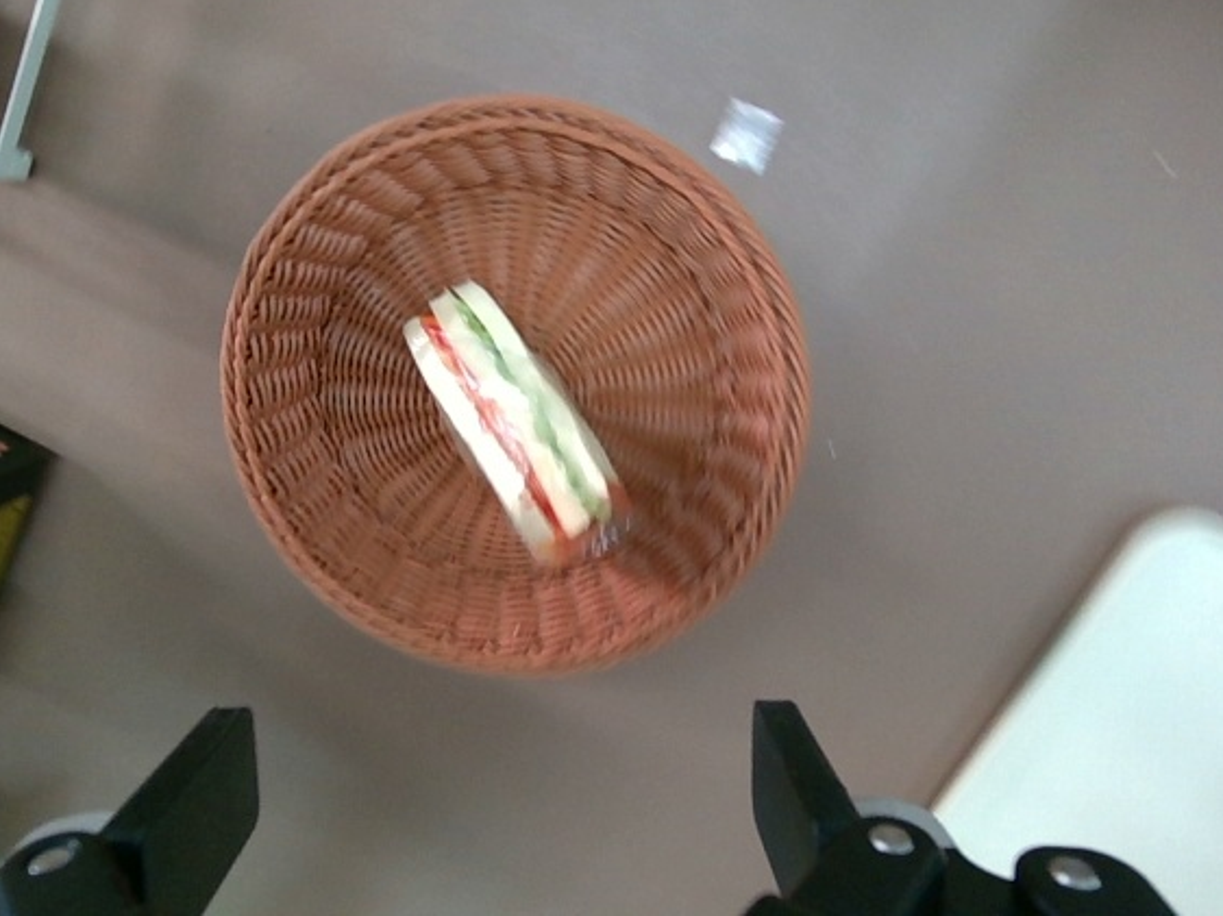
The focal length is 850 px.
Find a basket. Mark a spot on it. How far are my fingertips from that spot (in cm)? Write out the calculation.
Where the fingertips would meet: at (498, 676), depth ~ 16.3 cm
Basket: at (316, 288), depth ~ 44.2 cm
Forward = object depth - fingertip depth = 44.2 - 16.3 = 27.9 cm
Right of the fingertips ~ -11.6 cm
Down from the fingertips ~ -11.4 cm
Straight-line distance = sqrt(forward**2 + right**2 + down**2) = sqrt(27.9**2 + (-11.6)**2 + (-11.4)**2) = 32.3 cm
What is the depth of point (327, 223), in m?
0.418
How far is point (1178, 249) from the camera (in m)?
0.444
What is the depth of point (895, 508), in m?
0.480
